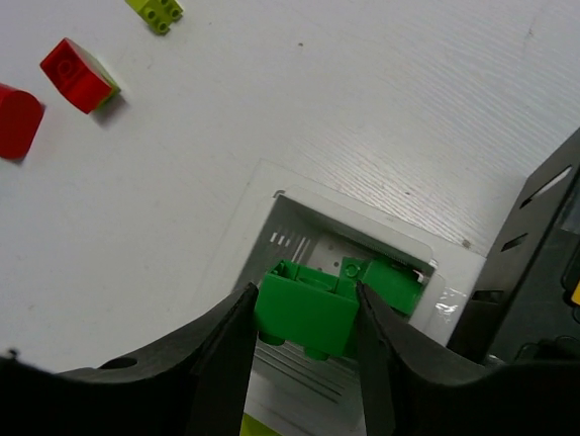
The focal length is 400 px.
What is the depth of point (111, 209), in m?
0.347
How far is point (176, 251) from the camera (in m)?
0.329
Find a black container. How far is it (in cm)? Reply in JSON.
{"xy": [519, 316], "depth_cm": 15.1}
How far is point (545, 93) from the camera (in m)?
0.281
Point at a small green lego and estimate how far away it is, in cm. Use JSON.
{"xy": [306, 306], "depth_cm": 13.6}
